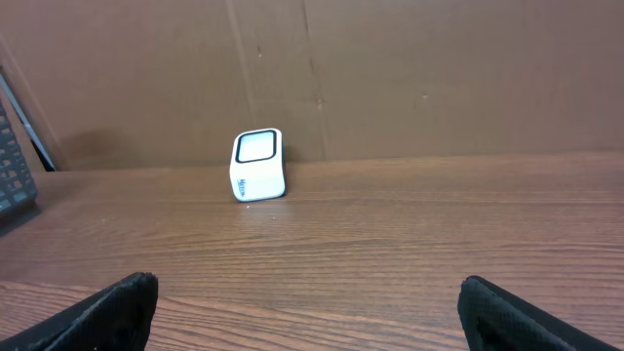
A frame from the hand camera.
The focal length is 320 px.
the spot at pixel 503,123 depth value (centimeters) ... 53.5
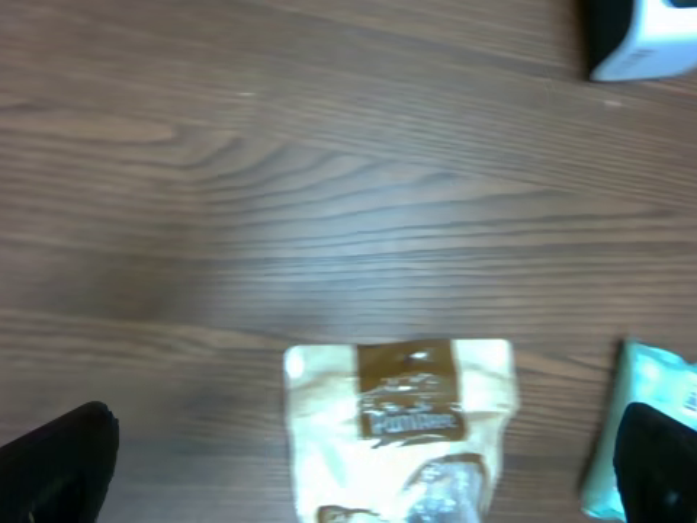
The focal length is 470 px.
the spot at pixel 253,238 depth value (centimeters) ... 30.4
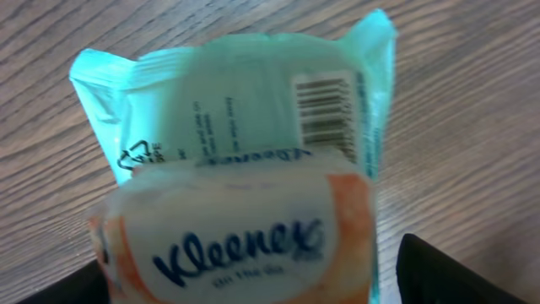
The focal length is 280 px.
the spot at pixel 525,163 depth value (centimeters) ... 20.3
